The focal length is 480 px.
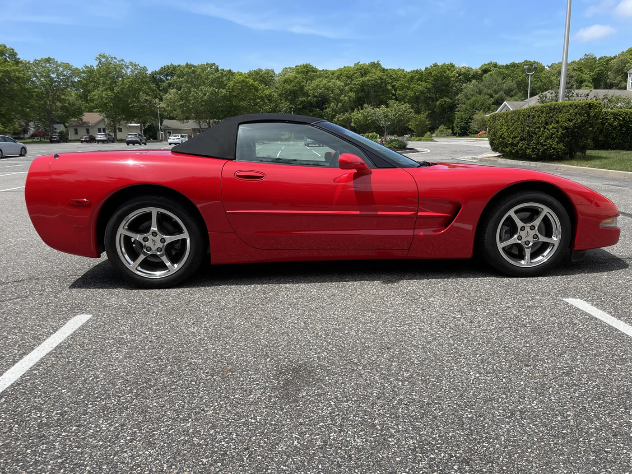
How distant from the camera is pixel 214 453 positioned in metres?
1.76

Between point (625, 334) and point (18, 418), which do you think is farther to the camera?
point (625, 334)

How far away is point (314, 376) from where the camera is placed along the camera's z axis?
232 cm

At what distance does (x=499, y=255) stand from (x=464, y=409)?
6.56 ft

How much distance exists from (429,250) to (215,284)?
171 cm

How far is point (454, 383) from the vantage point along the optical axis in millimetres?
2227

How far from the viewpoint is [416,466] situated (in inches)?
66.1

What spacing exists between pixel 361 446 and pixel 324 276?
2208mm

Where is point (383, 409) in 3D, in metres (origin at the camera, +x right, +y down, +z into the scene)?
(0.29, 0.73, 2.03)

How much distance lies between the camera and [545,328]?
2.85 m

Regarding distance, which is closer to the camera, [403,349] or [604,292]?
[403,349]

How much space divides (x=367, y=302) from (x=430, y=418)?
140cm

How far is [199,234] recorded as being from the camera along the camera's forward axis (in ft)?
11.8

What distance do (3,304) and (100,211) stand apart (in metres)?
0.91

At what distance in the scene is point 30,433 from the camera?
1883 millimetres

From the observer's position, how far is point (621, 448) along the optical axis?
175 cm

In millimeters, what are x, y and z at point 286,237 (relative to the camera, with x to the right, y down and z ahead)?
(-223, 2, 3605)

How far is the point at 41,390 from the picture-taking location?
7.25ft

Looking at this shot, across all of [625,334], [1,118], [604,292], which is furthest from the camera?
[1,118]

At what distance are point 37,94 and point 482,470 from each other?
9307 centimetres

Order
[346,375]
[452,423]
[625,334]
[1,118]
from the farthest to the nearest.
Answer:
[1,118], [625,334], [346,375], [452,423]

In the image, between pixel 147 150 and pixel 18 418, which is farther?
pixel 147 150

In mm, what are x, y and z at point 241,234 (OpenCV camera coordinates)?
(-557, -15, 3590)
